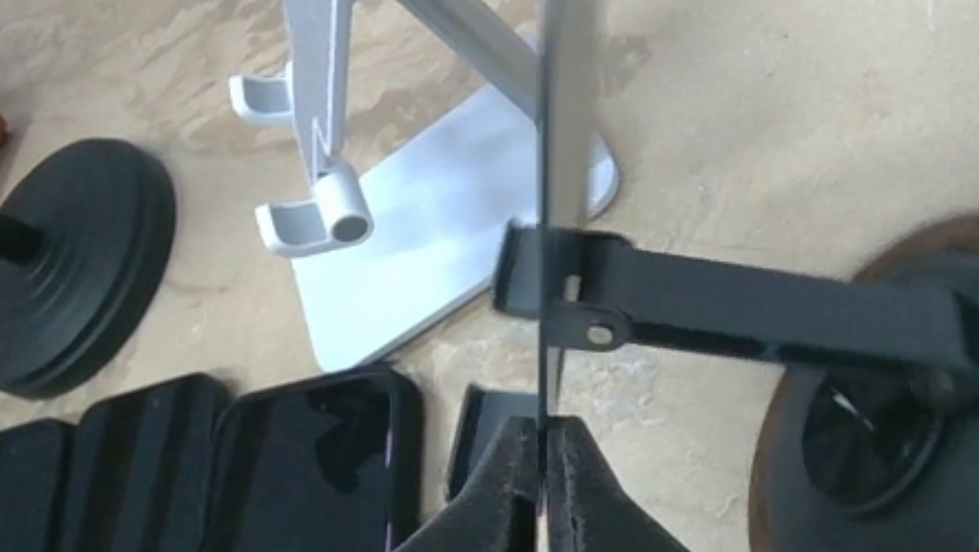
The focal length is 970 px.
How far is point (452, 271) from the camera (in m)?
0.29
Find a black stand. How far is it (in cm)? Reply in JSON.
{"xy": [76, 238], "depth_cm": 37.0}
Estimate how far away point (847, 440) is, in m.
0.20
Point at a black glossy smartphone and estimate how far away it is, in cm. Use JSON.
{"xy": [317, 437], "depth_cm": 28.3}
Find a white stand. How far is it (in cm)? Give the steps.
Location: (428, 205)
Edge pixels: (231, 97), (517, 35)
Apparent span = √((517 − 231)² + (97 − 35)²) = 293 px
Real span ≈ 8.2 cm
Distance from the camera = focal length × real span / apparent span = 970 × 8.2 / 293 = 27.1 cm
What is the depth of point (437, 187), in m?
0.30
